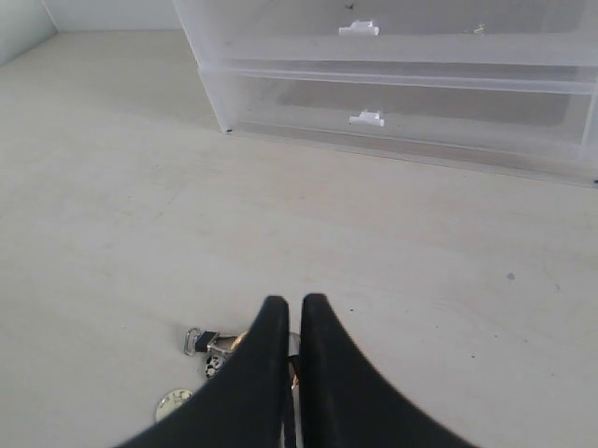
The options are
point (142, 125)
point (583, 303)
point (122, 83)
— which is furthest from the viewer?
point (122, 83)

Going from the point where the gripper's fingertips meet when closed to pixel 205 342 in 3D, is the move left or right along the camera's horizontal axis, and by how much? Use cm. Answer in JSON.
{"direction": "left", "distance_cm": 5.7}

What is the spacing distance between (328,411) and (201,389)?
0.021 metres

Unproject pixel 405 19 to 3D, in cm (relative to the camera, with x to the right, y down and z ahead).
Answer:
(7.5, -13.0, 32.3)

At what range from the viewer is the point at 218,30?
1.345 ft

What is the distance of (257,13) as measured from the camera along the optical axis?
0.377 meters

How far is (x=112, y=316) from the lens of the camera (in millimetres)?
333

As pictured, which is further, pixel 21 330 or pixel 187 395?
pixel 21 330

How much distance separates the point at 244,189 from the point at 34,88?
0.555 metres

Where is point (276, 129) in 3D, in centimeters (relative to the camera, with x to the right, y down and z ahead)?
(-2.2, -7.8, 46.7)

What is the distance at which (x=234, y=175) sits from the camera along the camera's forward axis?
1.418 ft

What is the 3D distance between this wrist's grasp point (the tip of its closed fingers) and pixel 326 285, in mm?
189

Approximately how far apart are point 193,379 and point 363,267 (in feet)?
0.421

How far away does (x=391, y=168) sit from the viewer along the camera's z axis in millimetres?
383

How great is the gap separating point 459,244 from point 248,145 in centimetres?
24.1

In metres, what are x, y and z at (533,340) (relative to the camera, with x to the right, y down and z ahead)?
(0.125, 0.071, 0.246)

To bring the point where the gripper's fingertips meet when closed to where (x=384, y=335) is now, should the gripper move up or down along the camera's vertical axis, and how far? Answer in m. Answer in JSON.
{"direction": "down", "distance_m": 0.044}

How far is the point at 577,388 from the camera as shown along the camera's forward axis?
0.732 ft

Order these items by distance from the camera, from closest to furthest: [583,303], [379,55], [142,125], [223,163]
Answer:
[583,303]
[379,55]
[223,163]
[142,125]

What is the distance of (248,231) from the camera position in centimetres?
36.8

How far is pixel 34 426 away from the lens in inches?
11.09

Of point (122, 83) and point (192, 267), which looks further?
point (122, 83)

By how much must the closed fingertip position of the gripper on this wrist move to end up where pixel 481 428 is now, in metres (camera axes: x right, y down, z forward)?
(0.088, 0.074, 0.100)

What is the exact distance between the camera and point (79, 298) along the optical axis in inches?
14.04

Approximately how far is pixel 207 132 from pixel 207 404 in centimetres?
46.0

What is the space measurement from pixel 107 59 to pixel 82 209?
43.5 centimetres

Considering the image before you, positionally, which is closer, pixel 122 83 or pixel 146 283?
pixel 146 283
